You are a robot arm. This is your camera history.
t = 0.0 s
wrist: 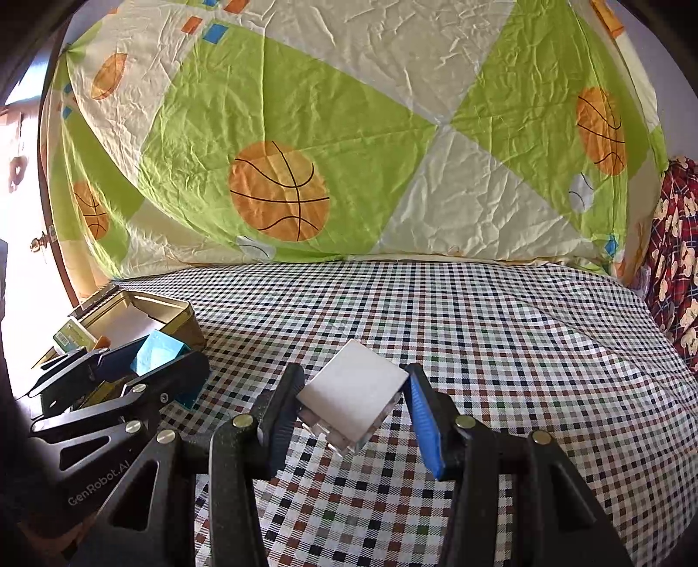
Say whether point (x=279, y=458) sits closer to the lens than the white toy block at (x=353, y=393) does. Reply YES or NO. YES
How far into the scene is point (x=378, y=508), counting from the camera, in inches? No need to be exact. Around 5 inches.
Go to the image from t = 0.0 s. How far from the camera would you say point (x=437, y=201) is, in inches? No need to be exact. It's about 13 inches away.
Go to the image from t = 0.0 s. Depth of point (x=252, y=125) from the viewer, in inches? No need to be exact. Close to 12 inches.
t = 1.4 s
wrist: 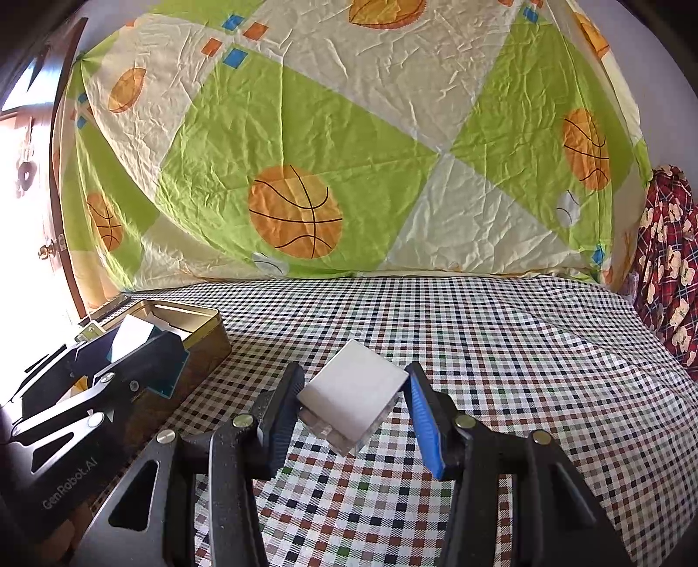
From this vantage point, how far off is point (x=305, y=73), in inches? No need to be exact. Approximately 12 inches.
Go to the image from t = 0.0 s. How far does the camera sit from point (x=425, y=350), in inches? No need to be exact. Looks like 9 inches.
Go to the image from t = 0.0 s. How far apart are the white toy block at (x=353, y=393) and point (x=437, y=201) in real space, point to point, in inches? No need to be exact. 13 inches or so.
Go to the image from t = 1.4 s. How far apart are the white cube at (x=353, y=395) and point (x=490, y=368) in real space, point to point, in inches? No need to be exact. Estimated: 8 inches.
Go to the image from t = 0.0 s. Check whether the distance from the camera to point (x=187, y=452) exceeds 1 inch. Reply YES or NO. YES
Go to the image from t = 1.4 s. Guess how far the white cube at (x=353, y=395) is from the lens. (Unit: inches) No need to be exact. The white cube at (x=353, y=395) sits about 4 inches away.
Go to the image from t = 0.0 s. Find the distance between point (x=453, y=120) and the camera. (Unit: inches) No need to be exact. The depth is 11 inches.
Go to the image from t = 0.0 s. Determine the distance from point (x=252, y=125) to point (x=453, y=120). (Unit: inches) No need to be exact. They're about 11 inches apart.
